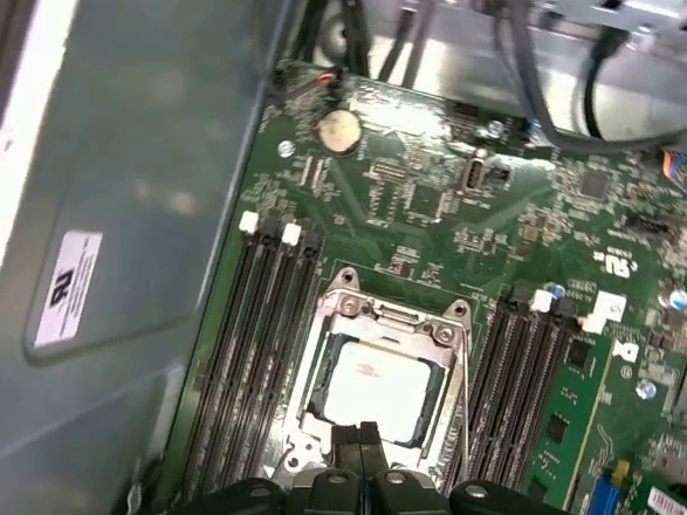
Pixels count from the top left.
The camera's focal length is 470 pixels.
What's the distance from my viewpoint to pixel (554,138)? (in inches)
The depth is 8.1 in.
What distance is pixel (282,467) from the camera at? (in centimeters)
Around 22.2 cm.
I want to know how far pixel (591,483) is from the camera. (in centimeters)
I'd estimate 21.8 cm.
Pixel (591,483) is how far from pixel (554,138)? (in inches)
It comes to 6.3 in.
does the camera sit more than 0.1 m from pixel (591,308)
yes
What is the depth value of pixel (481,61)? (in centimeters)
Estimated at 23.9 cm.
